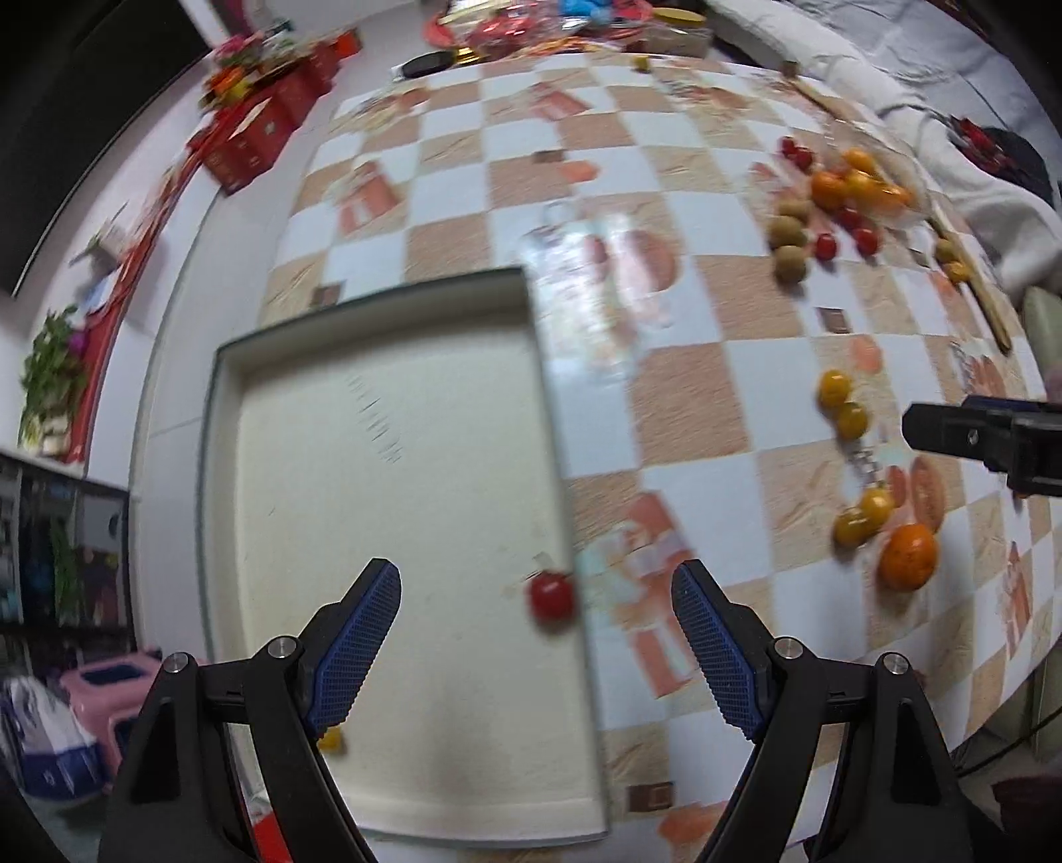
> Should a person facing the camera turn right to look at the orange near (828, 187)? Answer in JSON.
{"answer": "no"}
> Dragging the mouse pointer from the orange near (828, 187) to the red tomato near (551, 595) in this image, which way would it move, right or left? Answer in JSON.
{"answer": "left"}
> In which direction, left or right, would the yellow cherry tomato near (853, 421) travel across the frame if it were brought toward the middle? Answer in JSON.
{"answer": "left"}
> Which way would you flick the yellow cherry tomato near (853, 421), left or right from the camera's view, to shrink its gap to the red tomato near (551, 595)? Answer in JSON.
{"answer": "left"}
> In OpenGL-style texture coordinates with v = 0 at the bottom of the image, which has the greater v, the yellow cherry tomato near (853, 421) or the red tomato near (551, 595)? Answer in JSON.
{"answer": "the yellow cherry tomato"}
